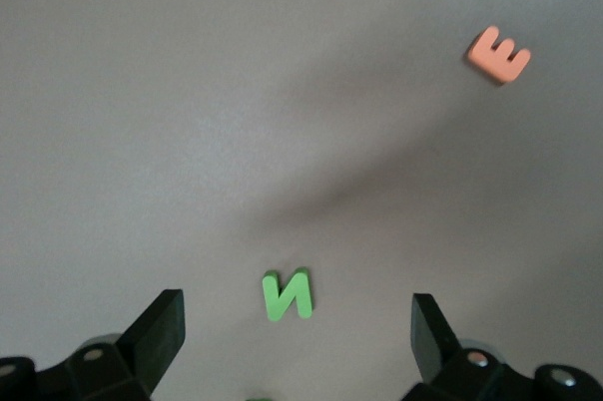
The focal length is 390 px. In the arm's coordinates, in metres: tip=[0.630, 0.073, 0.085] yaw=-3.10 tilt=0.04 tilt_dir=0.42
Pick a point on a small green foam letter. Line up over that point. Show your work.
Small green foam letter: pixel (298, 288)
Spot straight below the gripper: (312, 246)
Offset right in the picture ~ -0.009 m
Offset up in the picture ~ -0.026 m
Picture right, in the arm's axes = (cos(yaw), sin(yaw)) = (cos(-3.10), sin(-3.10)) = (-0.999, -0.042)
Picture up, in the arm's axes = (-sin(yaw), cos(yaw)) = (0.042, -0.999)
Move = offset right * picture right + offset up * picture up = -0.009 * (-0.999, -0.042) + (-0.026) * (0.042, -0.999) = (0.008, 0.026) m
Target = tip + move = (0.630, 0.073) + (0.008, 0.026) = (0.638, 0.099) m
Length of the move = sqrt(0.008**2 + 0.026**2) = 0.027 m
Lined up already (within 0.02 m)? 0.027 >= 0.02, so no
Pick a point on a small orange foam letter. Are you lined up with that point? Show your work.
Small orange foam letter: pixel (497, 61)
Spot straight below the gripper: (312, 246)
Offset right in the picture ~ 0.113 m
Offset up in the picture ~ 0.115 m
Picture right, in the arm's axes = (cos(yaw), sin(yaw)) = (cos(-3.10), sin(-3.10)) = (-0.999, -0.042)
Picture up, in the arm's axes = (-sin(yaw), cos(yaw)) = (0.042, -0.999)
Move = offset right * picture right + offset up * picture up = 0.113 * (-0.999, -0.042) + 0.115 * (0.042, -0.999) = (-0.108, -0.120) m
Target = tip + move = (0.630, 0.073) + (-0.108, -0.120) = (0.522, -0.047) m
Length of the move = sqrt((-0.108)**2 + (-0.120)**2) = 0.161 m
Lined up (within 0.02 m)? 0.161 >= 0.02, so no
